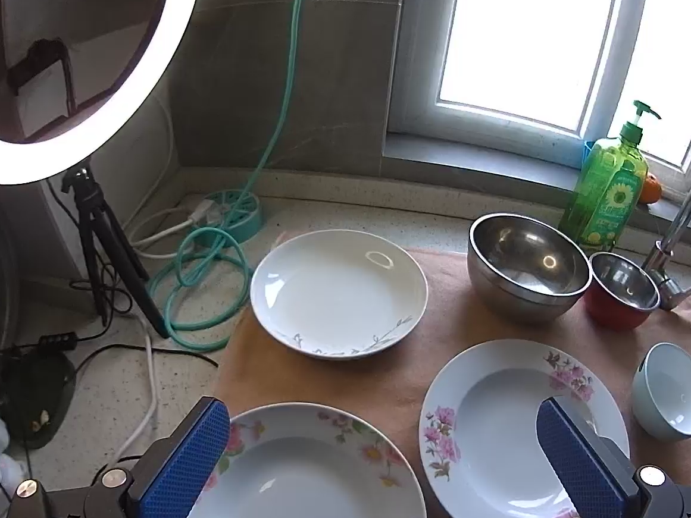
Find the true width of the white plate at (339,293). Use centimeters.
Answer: 17.0 cm
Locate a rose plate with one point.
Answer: (302,516)
